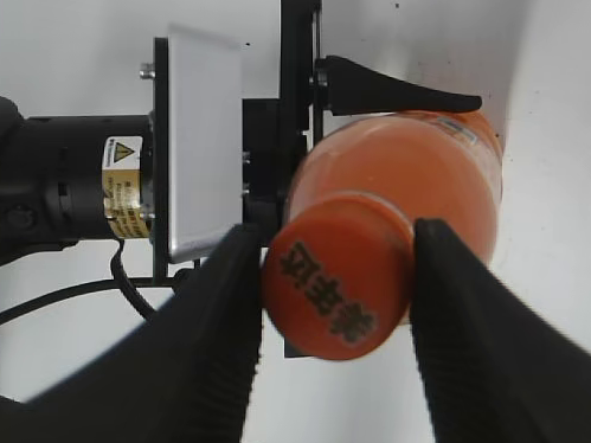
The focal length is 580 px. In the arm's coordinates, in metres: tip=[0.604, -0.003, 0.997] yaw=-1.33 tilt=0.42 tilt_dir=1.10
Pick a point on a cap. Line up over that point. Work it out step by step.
Cap: at (336, 290)
Spot straight below the gripper: (339, 267)
Offset right in the image: about 0.004 m
Offset up in the image: about 0.001 m
Image right, in the arm's axes = (cos(yaw), sin(yaw)) = (cos(-1.33), sin(-1.33)) = (0.238, -0.971)
Image up, in the arm's axes = (-sin(yaw), cos(yaw)) = (0.971, 0.238)
Move = offset right * image right + offset up * image up = 0.004 * (0.238, -0.971) + 0.001 * (0.971, 0.238) = (0.002, -0.004) m
Target = tip + move = (0.604, -0.003) + (0.002, -0.004) = (0.606, -0.007) m
Distance to move = sqrt(0.002^2 + (-0.004)^2) = 0.004 m
Lined up to begin with (within 0.02 m)? 0.004 < 0.02, so yes
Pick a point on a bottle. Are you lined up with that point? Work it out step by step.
Bottle: at (437, 160)
Spot straight below the gripper: (339, 267)
Offset right in the image: about 0.014 m
Offset up in the image: about 0.017 m
Image right, in the arm's axes = (cos(yaw), sin(yaw)) = (cos(-1.33), sin(-1.33)) = (0.238, -0.971)
Image up, in the arm's axes = (-sin(yaw), cos(yaw)) = (0.971, 0.238)
Move = offset right * image right + offset up * image up = 0.014 * (0.238, -0.971) + 0.017 * (0.971, 0.238) = (0.020, -0.010) m
Target = tip + move = (0.604, -0.003) + (0.020, -0.010) = (0.624, -0.013) m
Distance to move = sqrt(0.020^2 + (-0.010)^2) = 0.022 m
Lined up (within 0.02 m)? 0.022 >= 0.02, so no
